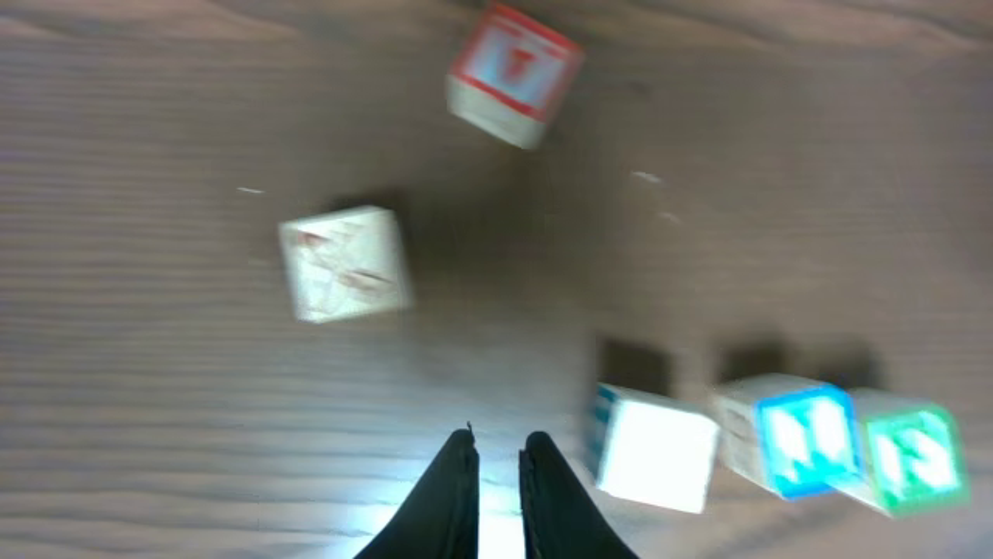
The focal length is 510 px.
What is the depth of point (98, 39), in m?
0.18
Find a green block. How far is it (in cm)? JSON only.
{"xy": [916, 479], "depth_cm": 16.1}
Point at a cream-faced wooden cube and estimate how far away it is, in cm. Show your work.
Location: (343, 247)
Endpoints: (335, 214), (355, 316)
Size in pixels = √((355 − 335)² + (316 − 214)²) = 104 px
True size ≈ 3.2 cm
Distance from the camera = focal length × true size ÷ size in pixels = 510 × 3.2 ÷ 104 = 15.7 cm
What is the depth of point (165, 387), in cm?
17.4
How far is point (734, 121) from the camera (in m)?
0.20
